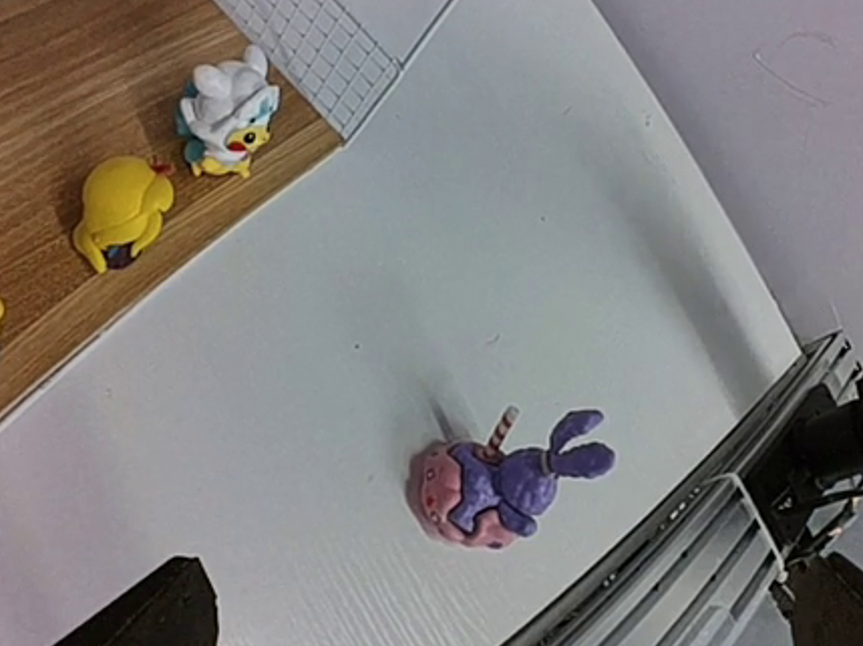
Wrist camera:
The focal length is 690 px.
> How far does the purple bunny sit from the gripper fingertips in millimetres? A rough figure will do.
230
> How far does the yellow toy at (127, 190) sit from the gripper fingertips in millimetres? A rough figure will do.
222
